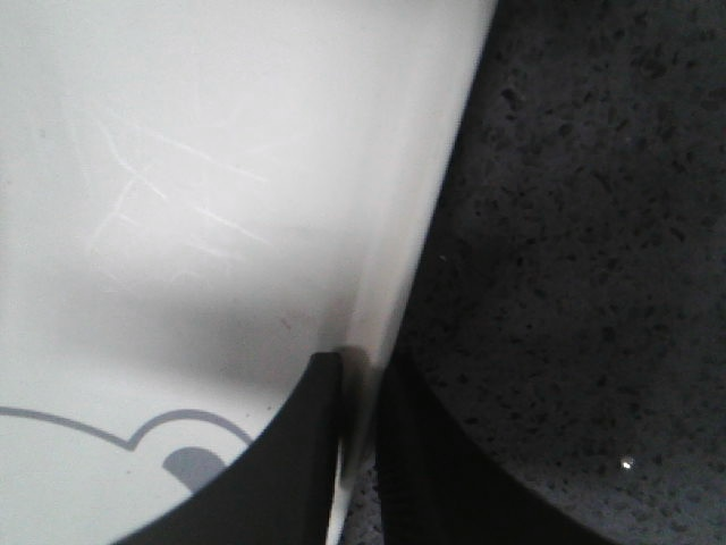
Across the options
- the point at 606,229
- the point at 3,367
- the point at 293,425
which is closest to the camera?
the point at 293,425

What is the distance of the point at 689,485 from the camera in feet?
0.404

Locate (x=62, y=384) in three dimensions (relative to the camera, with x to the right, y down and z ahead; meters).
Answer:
(-0.070, 0.031, 0.132)

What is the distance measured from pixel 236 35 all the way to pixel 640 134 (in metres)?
0.075

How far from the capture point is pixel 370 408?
0.408 ft

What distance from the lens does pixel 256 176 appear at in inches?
4.44

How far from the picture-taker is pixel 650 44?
0.097 meters

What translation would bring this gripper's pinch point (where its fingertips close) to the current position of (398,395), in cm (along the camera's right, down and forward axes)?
(0.6, -0.5, -2.4)

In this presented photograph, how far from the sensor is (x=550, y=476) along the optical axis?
0.408 feet

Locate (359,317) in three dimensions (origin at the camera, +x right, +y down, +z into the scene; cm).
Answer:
(-0.1, 1.4, 12.1)

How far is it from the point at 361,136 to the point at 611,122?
0.149 feet

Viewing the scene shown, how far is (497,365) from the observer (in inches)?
4.64

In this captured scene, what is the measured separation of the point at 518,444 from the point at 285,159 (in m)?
0.078

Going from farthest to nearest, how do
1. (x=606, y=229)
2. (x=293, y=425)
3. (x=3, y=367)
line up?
1. (x=3, y=367)
2. (x=606, y=229)
3. (x=293, y=425)

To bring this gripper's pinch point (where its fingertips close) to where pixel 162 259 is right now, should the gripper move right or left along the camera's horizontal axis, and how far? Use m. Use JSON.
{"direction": "left", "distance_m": 0.044}

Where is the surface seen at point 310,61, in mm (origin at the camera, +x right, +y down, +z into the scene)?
(-10, -35, 105)

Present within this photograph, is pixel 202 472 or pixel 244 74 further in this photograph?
pixel 202 472

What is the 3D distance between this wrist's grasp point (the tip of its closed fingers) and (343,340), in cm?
1.2

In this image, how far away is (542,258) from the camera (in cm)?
11.0

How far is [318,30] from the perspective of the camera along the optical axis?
0.337 ft

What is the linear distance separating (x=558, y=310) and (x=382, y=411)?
1.59 inches

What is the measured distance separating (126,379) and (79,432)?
0.059ft

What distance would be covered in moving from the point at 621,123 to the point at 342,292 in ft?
0.205

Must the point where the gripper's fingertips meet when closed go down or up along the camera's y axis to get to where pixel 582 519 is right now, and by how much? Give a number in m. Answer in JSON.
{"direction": "down", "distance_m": 0.030}

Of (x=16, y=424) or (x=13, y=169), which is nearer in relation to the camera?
(x=13, y=169)

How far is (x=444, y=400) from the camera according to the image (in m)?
0.121
